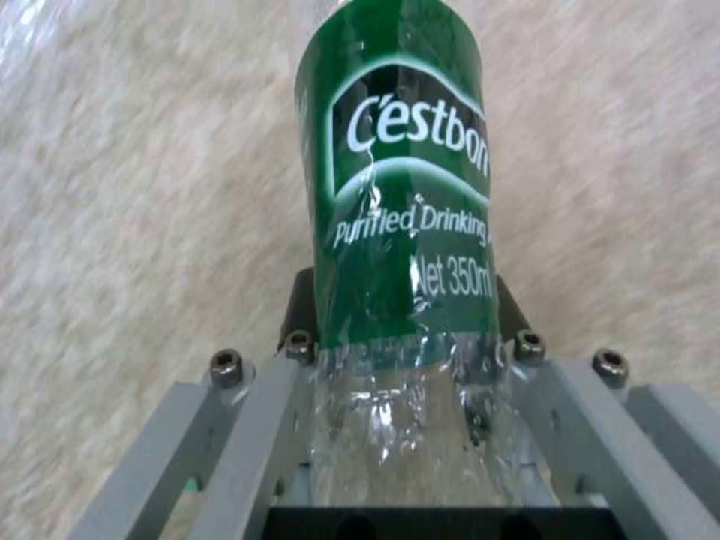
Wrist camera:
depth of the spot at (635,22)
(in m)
About 0.156 m
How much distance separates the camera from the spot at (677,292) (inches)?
About 5.4 in
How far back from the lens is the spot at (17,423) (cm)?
About 12.9 cm
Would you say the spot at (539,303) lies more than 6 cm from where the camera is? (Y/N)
Y
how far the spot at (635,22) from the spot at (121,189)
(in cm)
About 22.0 cm
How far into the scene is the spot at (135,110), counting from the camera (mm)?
About 149 mm
